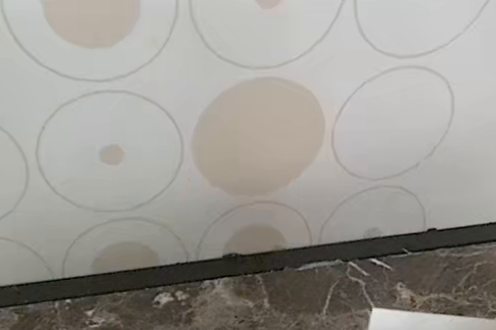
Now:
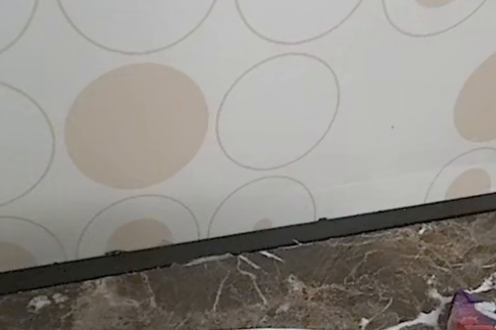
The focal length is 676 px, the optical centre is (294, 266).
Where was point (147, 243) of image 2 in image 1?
[261, 248]
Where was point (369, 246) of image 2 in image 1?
[479, 258]
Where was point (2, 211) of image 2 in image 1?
[134, 213]
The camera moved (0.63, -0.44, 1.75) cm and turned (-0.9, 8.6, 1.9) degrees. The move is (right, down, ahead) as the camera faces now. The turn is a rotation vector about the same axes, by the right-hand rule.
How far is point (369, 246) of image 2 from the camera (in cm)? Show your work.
In image 1: (479, 258)
Lens distortion: small
Without the rotation = (479, 258) rotated by (0.9, -8.6, -1.9) degrees = (373, 243)
Parallax in x = 373 - 369 = 4 px, too small to triangulate
Depth by eye ~ 59.9 cm
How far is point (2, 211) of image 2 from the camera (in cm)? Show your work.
In image 1: (134, 213)
Lens distortion: small
Without the rotation = (134, 213) rotated by (0.9, -8.6, -1.9) degrees = (20, 207)
Parallax in x = 20 - 2 = 18 px
Pixels from centre = 20 - 294 = -274 px
Depth = (focal length * move right - pixels from centre * move ahead) / parallax = (676 * 0.63 - (-274) * 1.75) / 18 = (425.88 - (-479.5)) / 18 = 905.38 / 18 = 50.3 cm
